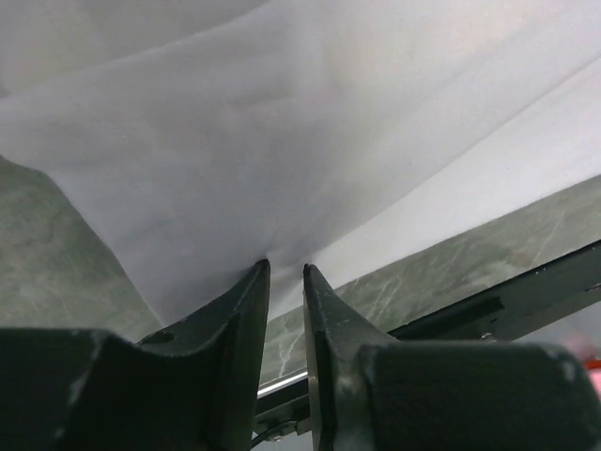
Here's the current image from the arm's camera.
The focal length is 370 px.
**Question:** Tell me how far it is between pixel <368, 424> and pixel <391, 167>. Answer in centimetres. Number only.
**Answer:** 11.4

**Question:** Given pixel <368, 424> and pixel <554, 18>, return the one farther from the camera.
**Answer:** pixel <554, 18>

**Question:** quick q: pixel <175, 395> farther from cam than pixel <108, 281>? (yes/no)
**Answer:** No

